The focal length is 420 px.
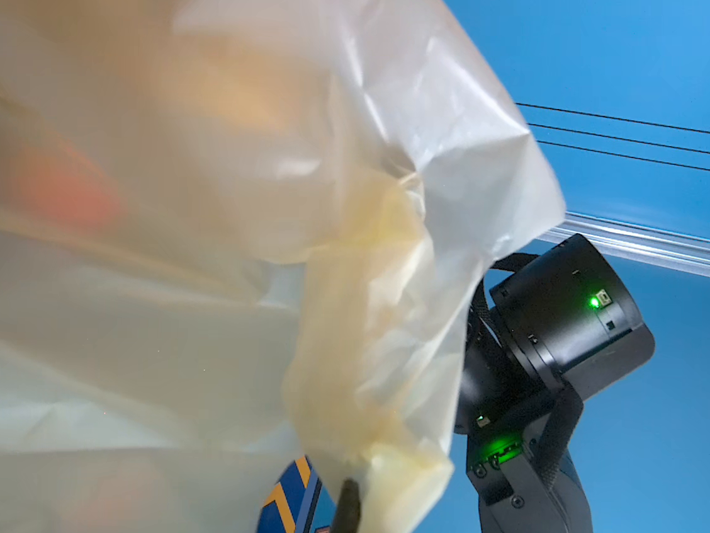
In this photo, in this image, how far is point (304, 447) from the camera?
0.353 feet

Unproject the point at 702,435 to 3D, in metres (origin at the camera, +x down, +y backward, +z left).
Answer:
(0.254, -0.666, -0.559)

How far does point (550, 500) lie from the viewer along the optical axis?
0.205 m

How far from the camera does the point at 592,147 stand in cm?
59.8

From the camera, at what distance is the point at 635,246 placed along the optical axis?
74.5 cm

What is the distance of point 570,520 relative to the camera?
0.215m

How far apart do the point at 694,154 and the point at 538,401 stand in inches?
20.49

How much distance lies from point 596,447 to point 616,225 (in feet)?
1.183

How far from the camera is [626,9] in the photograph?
408 mm

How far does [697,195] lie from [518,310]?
594 millimetres

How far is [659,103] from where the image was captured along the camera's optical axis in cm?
49.3

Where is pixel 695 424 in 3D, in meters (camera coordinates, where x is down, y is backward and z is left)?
(0.239, -0.672, -0.553)

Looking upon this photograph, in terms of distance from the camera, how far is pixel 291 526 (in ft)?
2.375

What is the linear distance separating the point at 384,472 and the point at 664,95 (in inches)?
22.76

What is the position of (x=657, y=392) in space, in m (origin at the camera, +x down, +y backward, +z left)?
(0.196, -0.694, -0.507)

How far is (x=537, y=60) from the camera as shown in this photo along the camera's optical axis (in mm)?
495
